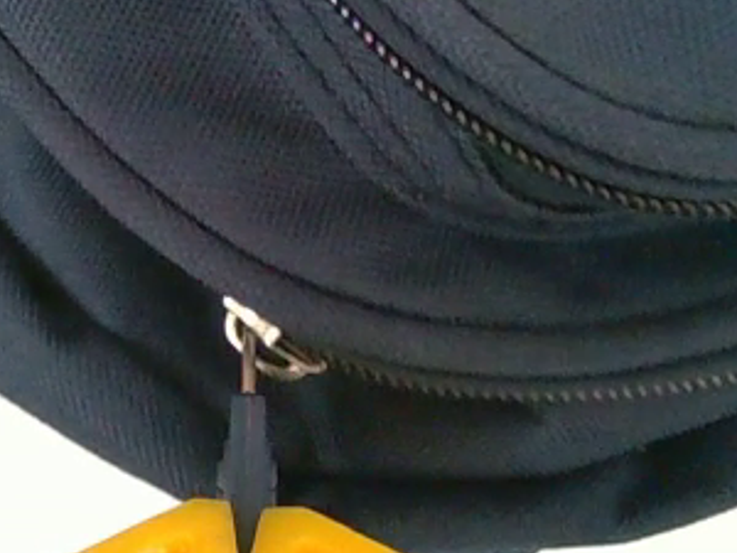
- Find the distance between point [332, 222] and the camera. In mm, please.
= 101
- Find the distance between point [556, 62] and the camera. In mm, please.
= 88
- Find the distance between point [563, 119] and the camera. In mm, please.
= 88
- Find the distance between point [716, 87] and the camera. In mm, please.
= 92
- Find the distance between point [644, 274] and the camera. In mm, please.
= 107
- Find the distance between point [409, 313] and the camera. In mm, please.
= 106
